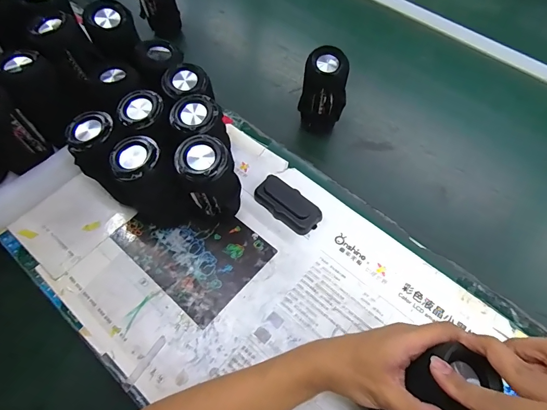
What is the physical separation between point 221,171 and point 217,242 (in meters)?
0.140

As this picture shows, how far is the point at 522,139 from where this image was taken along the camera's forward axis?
2.350 ft

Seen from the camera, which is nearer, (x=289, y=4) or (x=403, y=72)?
(x=403, y=72)

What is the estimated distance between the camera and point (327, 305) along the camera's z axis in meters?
0.470

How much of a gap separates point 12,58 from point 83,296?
328 mm

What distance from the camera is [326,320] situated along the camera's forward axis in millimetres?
460

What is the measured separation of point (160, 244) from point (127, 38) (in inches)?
11.83

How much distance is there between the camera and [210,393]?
368 millimetres

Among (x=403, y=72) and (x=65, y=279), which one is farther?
(x=403, y=72)

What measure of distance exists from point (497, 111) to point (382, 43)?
29.0 centimetres

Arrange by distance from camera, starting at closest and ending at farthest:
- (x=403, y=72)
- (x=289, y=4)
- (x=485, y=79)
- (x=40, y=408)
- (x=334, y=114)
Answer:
(x=334, y=114)
(x=485, y=79)
(x=403, y=72)
(x=289, y=4)
(x=40, y=408)

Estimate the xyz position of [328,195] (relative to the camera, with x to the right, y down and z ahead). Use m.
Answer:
(0.088, -0.014, 0.559)

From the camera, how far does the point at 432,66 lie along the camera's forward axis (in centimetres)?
73.7

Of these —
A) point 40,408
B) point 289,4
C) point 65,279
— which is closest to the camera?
point 65,279

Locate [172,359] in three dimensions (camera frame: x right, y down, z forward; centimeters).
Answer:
(-12.5, 19.3, 44.2)

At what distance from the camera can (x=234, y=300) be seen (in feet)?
1.563

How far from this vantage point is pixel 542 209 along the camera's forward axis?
72.3 centimetres

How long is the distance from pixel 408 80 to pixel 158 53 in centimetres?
53.7

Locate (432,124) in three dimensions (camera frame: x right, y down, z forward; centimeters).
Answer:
(35.5, -17.9, 77.0)

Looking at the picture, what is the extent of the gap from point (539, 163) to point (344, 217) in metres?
0.492

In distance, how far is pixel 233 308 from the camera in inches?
18.57

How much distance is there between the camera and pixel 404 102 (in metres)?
0.785
